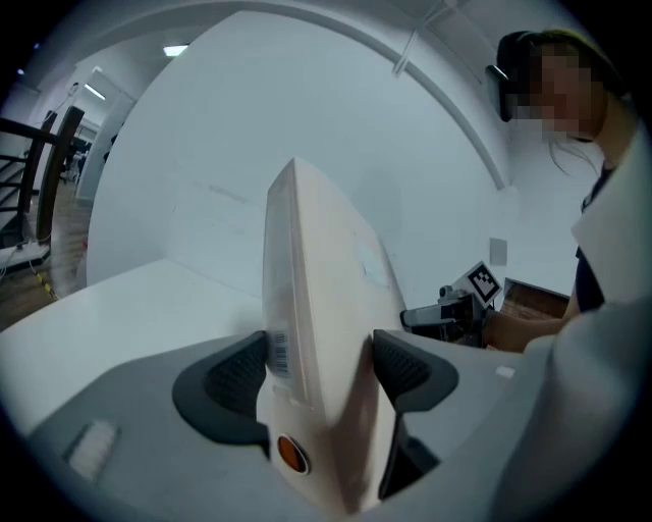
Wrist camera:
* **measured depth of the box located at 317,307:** 72 millimeters
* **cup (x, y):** Cup not visible
